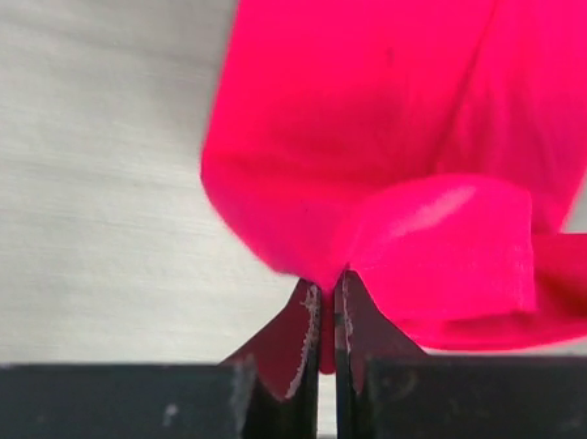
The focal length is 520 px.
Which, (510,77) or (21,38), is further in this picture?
(510,77)

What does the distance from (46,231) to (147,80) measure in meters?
0.09

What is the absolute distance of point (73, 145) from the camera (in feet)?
0.84

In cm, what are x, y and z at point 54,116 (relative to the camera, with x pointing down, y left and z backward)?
(-4.8, 11.1, -24.9)

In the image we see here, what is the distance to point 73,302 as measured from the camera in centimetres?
28.7

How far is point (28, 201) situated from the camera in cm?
26.2

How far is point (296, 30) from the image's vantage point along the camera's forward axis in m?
0.25

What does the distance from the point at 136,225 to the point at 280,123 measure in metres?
0.09

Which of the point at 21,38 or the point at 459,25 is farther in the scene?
the point at 459,25

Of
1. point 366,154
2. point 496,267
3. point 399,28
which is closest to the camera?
point 496,267

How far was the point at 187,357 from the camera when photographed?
31.2 centimetres

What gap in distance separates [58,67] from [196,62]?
0.06m

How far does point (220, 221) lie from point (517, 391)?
25.6cm

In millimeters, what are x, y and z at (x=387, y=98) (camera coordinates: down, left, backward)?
(-64, -50, -267)

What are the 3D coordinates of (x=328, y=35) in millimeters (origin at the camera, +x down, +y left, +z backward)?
(-90, -18, -251)

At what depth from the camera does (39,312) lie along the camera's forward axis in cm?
28.6

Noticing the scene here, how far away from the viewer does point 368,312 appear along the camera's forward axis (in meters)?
0.11

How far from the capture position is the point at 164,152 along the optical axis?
264mm

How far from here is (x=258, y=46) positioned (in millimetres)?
249

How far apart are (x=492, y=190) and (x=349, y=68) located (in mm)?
104

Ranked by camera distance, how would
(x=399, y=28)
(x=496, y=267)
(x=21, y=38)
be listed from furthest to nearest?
(x=399, y=28) → (x=21, y=38) → (x=496, y=267)

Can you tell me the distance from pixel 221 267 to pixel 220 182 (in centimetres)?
5.5
